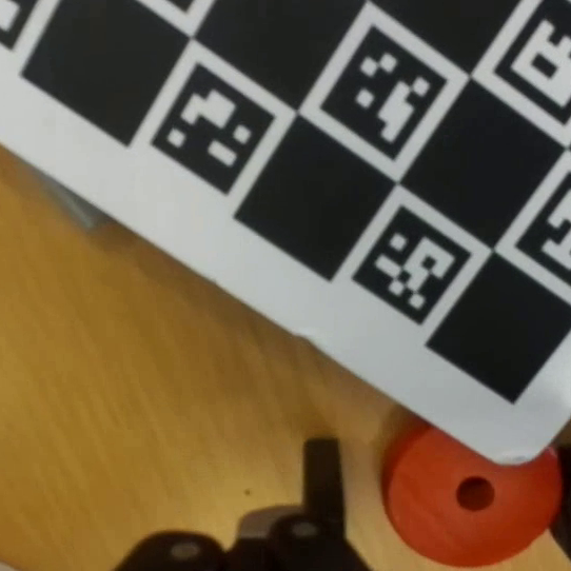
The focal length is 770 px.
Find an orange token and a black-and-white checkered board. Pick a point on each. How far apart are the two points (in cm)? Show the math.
Orange token: pixel (474, 507), depth ≈ 15.9 cm
Black-and-white checkered board: pixel (447, 145), depth ≈ 12.8 cm
Offset across the image ≈ 6.6 cm
Depth offset = 15.9 - 12.8 = 3.1 cm
Distance = √(offset across the image² + depth offset²) = √(6.6² + 3.1²) = 7.3 cm
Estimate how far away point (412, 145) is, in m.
0.13
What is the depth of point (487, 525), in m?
0.16
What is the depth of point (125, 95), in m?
0.12
